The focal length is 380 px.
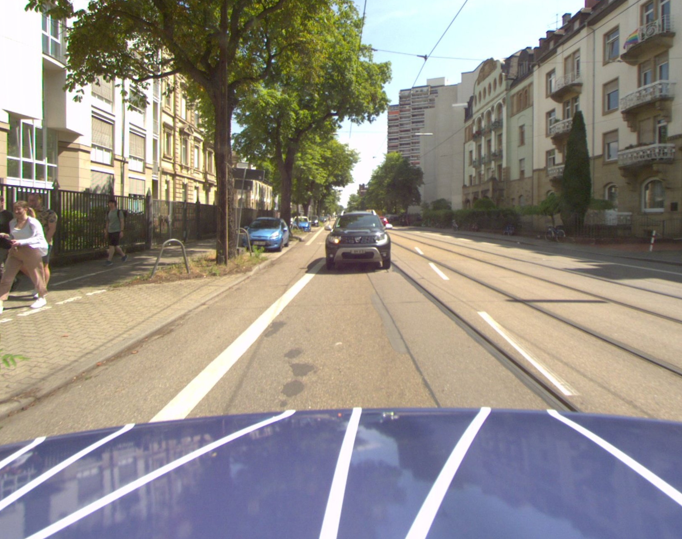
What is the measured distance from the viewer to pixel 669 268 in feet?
40.7

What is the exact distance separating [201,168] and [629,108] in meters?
34.7

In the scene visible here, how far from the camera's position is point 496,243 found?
22500mm

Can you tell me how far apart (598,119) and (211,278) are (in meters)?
29.1

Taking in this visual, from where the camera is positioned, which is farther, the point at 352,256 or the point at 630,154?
the point at 630,154

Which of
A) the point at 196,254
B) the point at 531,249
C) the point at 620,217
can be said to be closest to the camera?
the point at 196,254

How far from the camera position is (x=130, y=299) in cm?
772

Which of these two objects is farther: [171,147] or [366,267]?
[171,147]

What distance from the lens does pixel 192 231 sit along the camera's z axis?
775 inches

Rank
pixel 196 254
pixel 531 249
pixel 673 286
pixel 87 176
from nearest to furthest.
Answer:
pixel 673 286, pixel 196 254, pixel 531 249, pixel 87 176

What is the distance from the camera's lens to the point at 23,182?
55.4ft

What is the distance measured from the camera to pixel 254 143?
837 inches

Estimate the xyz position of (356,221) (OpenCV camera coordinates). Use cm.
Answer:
(50, -150, 1153)

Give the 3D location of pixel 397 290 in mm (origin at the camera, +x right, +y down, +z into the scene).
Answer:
(1214, 416, 8167)

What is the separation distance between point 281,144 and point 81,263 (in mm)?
12522

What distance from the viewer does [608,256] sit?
609 inches

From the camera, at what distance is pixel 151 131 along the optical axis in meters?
26.4

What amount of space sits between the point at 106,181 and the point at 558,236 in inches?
1030

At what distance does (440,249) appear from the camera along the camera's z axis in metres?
17.7

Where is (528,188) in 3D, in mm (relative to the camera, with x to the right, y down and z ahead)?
(18439, -7927, 35808)

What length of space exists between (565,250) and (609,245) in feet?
9.94

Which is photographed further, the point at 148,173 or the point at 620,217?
the point at 148,173

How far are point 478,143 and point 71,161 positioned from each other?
4343 cm
